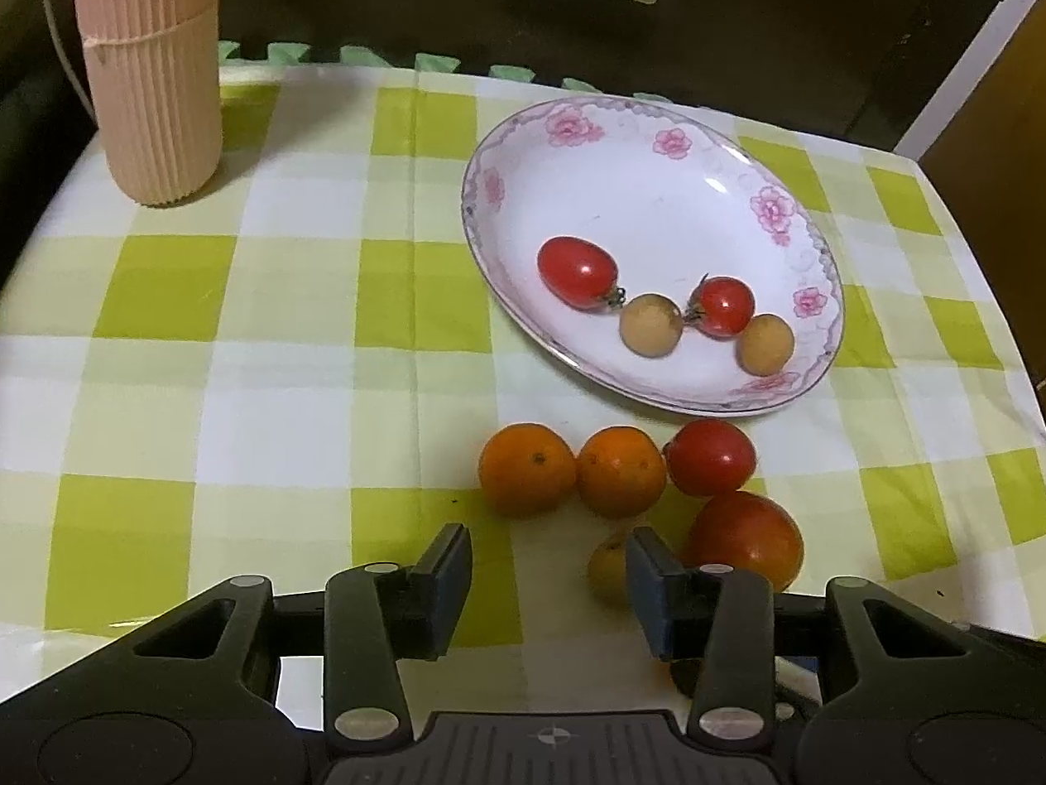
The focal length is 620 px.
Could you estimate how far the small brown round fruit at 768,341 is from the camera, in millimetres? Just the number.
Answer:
242
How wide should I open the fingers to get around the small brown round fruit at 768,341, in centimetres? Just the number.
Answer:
2
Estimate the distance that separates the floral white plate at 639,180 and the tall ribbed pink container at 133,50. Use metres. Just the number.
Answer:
0.24
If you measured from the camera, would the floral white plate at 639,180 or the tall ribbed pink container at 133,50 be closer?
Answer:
tall ribbed pink container
